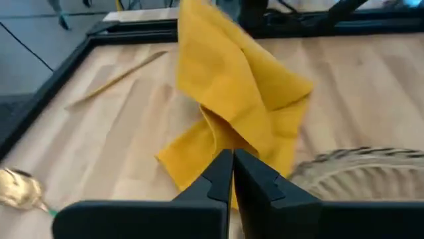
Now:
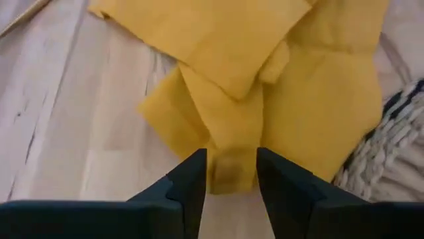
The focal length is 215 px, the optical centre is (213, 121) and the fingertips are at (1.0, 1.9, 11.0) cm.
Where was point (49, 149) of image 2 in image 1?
[93, 176]
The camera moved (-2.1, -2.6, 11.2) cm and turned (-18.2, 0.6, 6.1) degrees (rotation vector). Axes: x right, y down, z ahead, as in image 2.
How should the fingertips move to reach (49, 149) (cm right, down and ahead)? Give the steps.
Same point in image 1: (93, 176)
Lens distortion: small
Corrected for the turn = (93, 176) rotated by (18.2, -0.6, -6.1) degrees = (97, 119)
Shift in x = 97 - 49 = 48 px
Pixels from centre = 97 - 213 = -116 px
Depth = (focal length × move right - pixels from centre × move ahead) / shift = (215 × (-2.1) - (-116) × 11.2) / 48 = (-451.5 - (-1299.2)) / 48 = 847.7 / 48 = 17.7 cm
Right of the camera ≈ -13.7 cm
Down from the camera ≈ 2.3 cm
From the fingertips = (right, down, depth) - fingertips = (-13.7, 2.3, 17.7) - (1.0, 1.9, 11.0) = (-14.7, 0.4, 6.7) cm
Between the fingers? no
